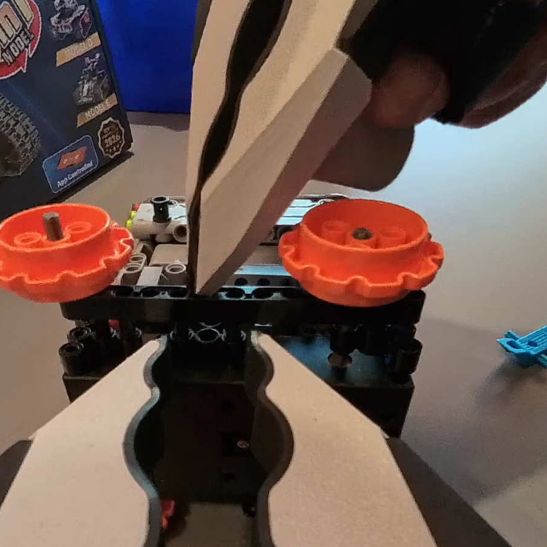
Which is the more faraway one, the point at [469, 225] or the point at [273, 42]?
The point at [469, 225]
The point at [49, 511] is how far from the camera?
67 millimetres
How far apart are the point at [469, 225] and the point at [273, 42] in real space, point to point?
271 millimetres
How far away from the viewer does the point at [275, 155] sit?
126 millimetres
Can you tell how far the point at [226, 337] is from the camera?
145 millimetres
